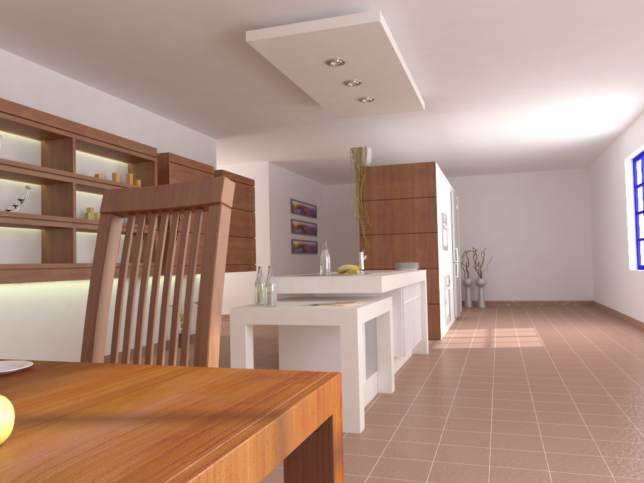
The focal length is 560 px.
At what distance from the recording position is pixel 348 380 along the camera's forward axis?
9.57ft

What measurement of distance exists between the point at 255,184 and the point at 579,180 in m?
5.89

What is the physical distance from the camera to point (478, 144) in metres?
7.81

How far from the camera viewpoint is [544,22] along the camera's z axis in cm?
381

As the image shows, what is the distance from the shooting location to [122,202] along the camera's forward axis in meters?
1.20

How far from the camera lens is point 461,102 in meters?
5.73

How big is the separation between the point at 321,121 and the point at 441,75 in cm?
180

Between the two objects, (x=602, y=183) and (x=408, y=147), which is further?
(x=602, y=183)

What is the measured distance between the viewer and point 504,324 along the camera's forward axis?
7.50 meters

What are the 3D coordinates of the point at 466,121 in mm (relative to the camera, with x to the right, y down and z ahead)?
(1693, -1399, 6515)

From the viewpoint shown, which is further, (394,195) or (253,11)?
(394,195)

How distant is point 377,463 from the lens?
2.45 metres

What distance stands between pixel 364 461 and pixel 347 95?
332 cm

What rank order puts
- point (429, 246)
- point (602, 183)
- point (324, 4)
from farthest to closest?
point (602, 183) → point (429, 246) → point (324, 4)

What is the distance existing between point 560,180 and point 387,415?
837cm

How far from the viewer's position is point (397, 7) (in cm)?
354

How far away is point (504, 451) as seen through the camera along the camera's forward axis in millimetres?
2565

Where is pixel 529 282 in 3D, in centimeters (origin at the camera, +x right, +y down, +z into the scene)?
(386, 75, 1036)

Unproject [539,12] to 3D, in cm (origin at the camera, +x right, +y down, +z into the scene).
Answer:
(143, -150, 367)

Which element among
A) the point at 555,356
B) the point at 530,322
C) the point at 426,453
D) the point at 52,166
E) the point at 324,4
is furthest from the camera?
the point at 530,322

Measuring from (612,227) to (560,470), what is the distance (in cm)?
676

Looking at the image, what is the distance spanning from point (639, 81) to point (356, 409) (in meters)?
4.27

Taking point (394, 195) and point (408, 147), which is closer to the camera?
point (394, 195)
